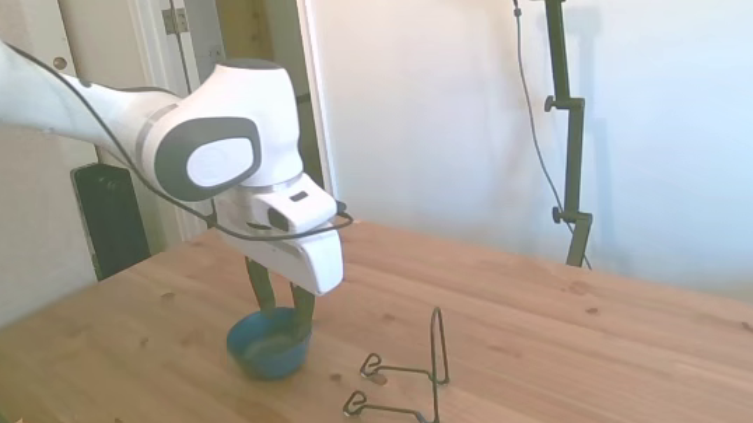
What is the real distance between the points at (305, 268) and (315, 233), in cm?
4.6
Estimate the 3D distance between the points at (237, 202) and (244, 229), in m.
0.071
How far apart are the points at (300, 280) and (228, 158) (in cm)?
17.9
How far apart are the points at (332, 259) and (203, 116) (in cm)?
20.9
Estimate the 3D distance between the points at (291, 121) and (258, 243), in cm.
17.1
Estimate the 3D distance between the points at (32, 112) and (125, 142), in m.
0.094
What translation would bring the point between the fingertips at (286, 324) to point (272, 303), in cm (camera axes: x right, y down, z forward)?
-2.0, -2.3, 1.4
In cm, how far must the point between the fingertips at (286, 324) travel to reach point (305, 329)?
4.0
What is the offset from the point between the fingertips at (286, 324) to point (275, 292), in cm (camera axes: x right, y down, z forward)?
-1.6, -3.8, 1.4
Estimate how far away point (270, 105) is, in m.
0.574
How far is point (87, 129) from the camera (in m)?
0.571
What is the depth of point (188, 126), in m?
0.523
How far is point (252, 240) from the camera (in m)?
0.677
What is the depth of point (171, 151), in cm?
51.6
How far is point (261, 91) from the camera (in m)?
0.567
